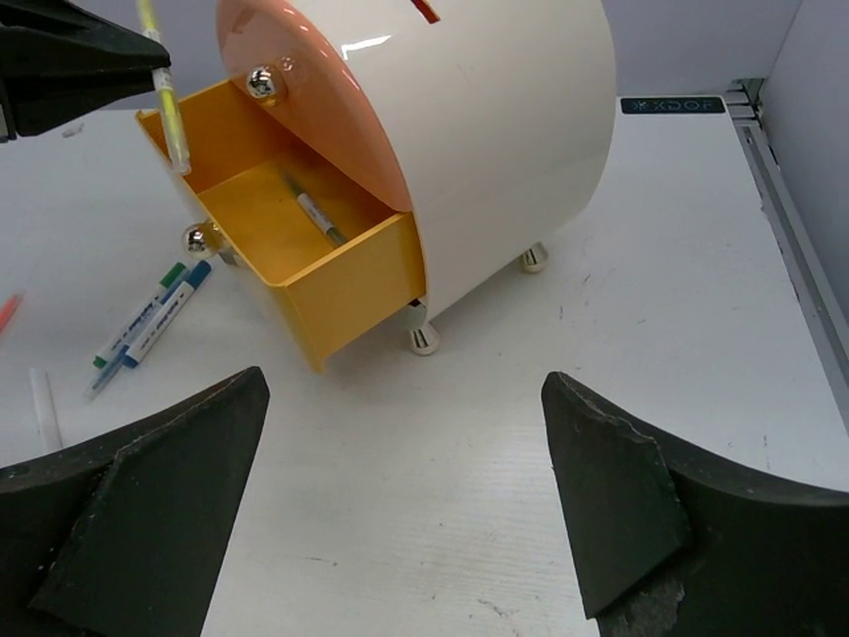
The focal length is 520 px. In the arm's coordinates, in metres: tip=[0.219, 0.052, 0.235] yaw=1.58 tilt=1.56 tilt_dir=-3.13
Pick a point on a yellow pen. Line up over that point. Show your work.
Yellow pen: pixel (173, 122)
Going straight down, the gripper lands at: (459, 574)
Gap right in the image: about -0.127 m
Gap up in the image: about 0.169 m
Image right, in the arm's axes = (cos(yaw), sin(yaw)) = (cos(1.58), sin(1.58)) = (-0.009, 1.000)
Image up, in the arm's axes = (-sin(yaw), cos(yaw)) = (-1.000, -0.009)
Move = gap right * image right + gap up * image up = -0.127 * (-0.009, 1.000) + 0.169 * (-1.000, -0.009) = (-0.168, -0.129) m
Target = tip + move = (0.219, 0.052) + (-0.168, -0.129) = (0.051, -0.077) m
Distance to move = sqrt((-0.168)^2 + (-0.129)^2) = 0.212 m
Lined up already (within 0.02 m)? 0.212 >= 0.02, so no
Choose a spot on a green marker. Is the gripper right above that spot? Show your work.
Green marker: pixel (178, 272)
Going straight down, the gripper lands at: (459, 574)
Gap right in the image: about -0.264 m
Gap up in the image: about 0.272 m
Image right, in the arm's axes = (cos(yaw), sin(yaw)) = (cos(1.58), sin(1.58)) = (-0.009, 1.000)
Image up, in the arm's axes = (-sin(yaw), cos(yaw)) = (-1.000, -0.009)
Move = gap right * image right + gap up * image up = -0.264 * (-0.009, 1.000) + 0.272 * (-1.000, -0.009) = (-0.270, -0.266) m
Target = tip + move = (0.219, 0.052) + (-0.270, -0.266) = (-0.051, -0.214) m
Distance to move = sqrt((-0.270)^2 + (-0.266)^2) = 0.379 m
Lined up (within 0.02 m)? 0.379 >= 0.02, so no
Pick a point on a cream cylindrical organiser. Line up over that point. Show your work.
Cream cylindrical organiser: pixel (443, 125)
Going straight down, the gripper lands at: (459, 574)
Gap right in the image: about 0.012 m, after correcting for the viewing angle (in raw pixels, the point is left of the landing spot)
Gap up in the image: about 0.161 m
Image right, in the arm's axes = (cos(yaw), sin(yaw)) = (cos(1.58), sin(1.58)) = (-0.009, 1.000)
Image up, in the arm's axes = (-sin(yaw), cos(yaw)) = (-1.000, -0.009)
Move = gap right * image right + gap up * image up = 0.012 * (-0.009, 1.000) + 0.161 * (-1.000, -0.009) = (-0.161, 0.011) m
Target = tip + move = (0.219, 0.052) + (-0.161, 0.011) = (0.058, 0.063) m
Distance to move = sqrt((-0.161)^2 + 0.011^2) = 0.161 m
Lined up already (within 0.02 m)? 0.161 >= 0.02, so no
